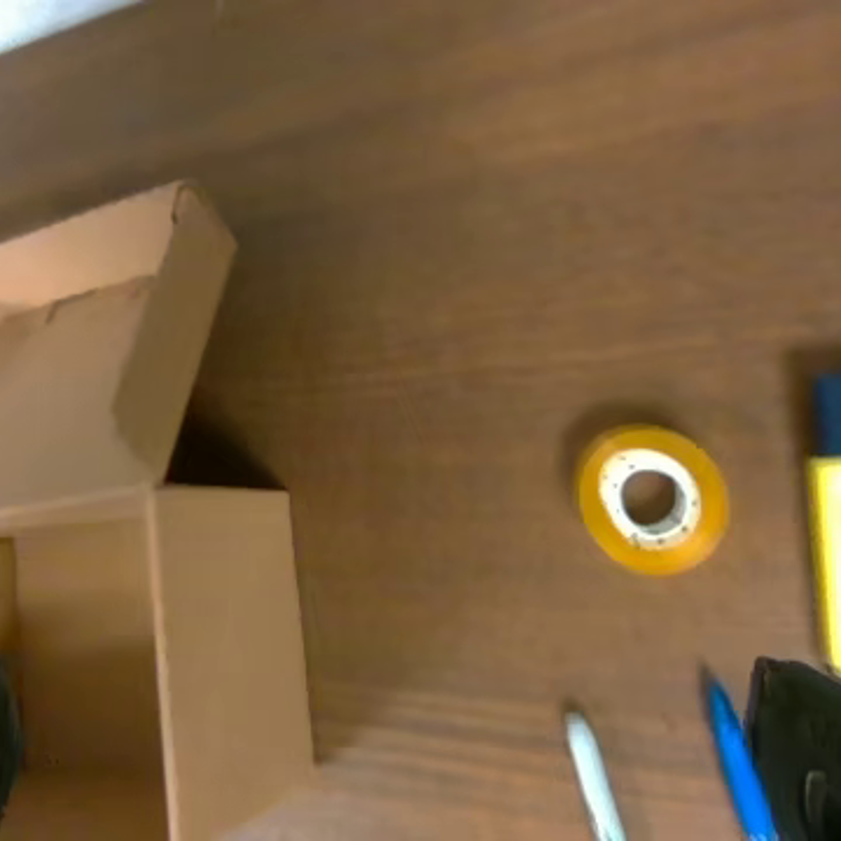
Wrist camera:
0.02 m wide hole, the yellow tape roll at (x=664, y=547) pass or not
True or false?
False
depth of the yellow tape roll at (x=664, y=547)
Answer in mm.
287 mm
